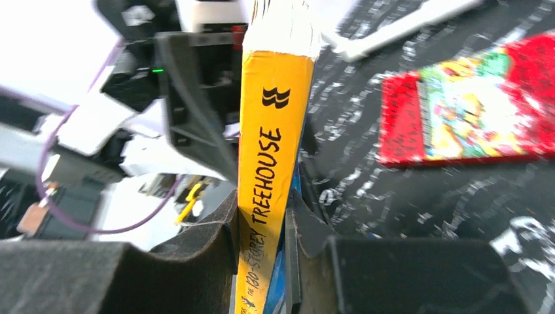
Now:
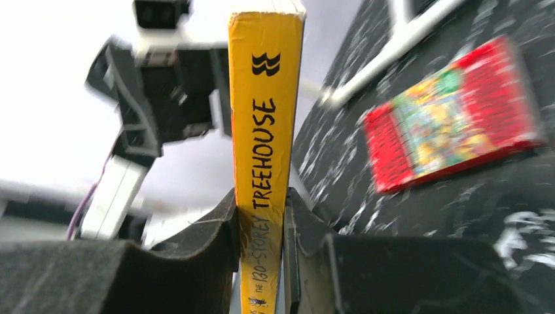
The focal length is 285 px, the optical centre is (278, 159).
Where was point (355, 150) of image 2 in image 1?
[360, 114]
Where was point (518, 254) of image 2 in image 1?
[513, 256]
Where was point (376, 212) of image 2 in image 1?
[370, 183]
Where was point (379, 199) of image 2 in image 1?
[376, 170]
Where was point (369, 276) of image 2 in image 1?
on the gripper
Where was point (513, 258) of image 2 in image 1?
[505, 258]
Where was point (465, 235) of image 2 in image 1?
[462, 228]
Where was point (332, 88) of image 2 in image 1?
[347, 39]
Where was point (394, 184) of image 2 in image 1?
[399, 161]
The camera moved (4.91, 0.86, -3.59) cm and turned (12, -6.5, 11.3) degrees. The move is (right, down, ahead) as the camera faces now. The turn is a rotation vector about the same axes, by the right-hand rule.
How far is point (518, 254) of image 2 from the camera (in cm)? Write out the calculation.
Same point in image 1: (513, 256)
Lens distortion: small
With the camera's turn undone = (513, 256) rotated by (-12, 6.5, -11.3) degrees = (624, 281)
Disparity in x = 624 - 518 = 106 px
Pixels from centre = 624 - 278 = 346 px
Depth = (focal length · move right - pixels from centre · move ahead) / disparity = (285 · 4.91 - 346 · (-3.59)) / 106 = (1399.35 - (-1242.14)) / 106 = 2641.49 / 106 = 24.9 cm
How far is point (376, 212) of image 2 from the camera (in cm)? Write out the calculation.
Same point in image 1: (370, 183)
Lens distortion: small
With the camera's turn undone = (370, 183) rotated by (-12, 6.5, -11.3) degrees = (420, 224)
Disparity in x = 420 - 376 = 44 px
Pixels from centre = 420 - 278 = 142 px
Depth = (focal length · move right - pixels from centre · move ahead) / disparity = (285 · 4.91 - 142 · (-3.59)) / 44 = (1399.35 - (-509.78)) / 44 = 1909.13 / 44 = 43.4 cm
